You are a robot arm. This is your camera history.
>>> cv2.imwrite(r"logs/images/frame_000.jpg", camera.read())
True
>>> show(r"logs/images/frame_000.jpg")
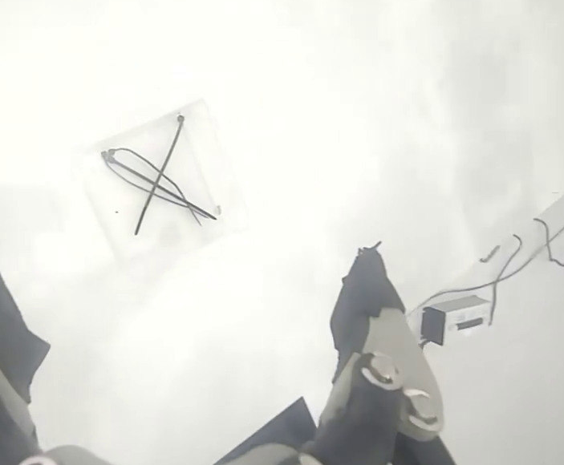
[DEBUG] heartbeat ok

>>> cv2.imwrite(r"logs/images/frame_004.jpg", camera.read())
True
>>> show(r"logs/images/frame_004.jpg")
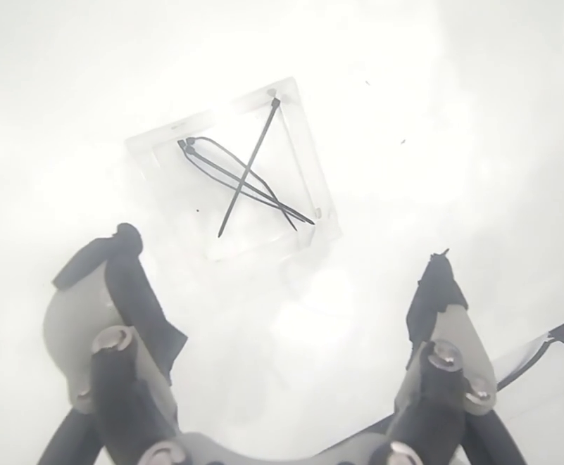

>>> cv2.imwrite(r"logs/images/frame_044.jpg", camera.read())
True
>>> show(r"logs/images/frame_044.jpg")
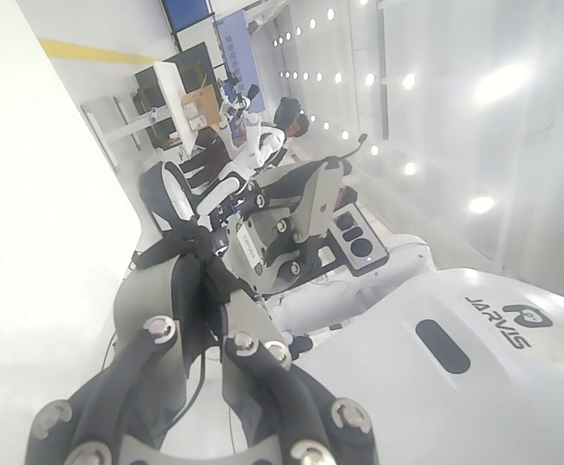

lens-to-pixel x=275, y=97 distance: 279.2 in
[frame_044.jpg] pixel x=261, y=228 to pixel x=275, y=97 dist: 293.8 in
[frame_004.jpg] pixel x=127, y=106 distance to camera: 7.6 in
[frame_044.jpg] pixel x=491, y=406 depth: 11.9 in
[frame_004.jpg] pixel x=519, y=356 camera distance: 44.8 in
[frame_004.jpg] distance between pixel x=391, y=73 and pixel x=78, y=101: 7.7 in
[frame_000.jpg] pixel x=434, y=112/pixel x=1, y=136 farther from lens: pixel x=434, y=112
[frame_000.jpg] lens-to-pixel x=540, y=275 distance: 73.4 in
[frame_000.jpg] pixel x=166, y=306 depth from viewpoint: 10.8 in
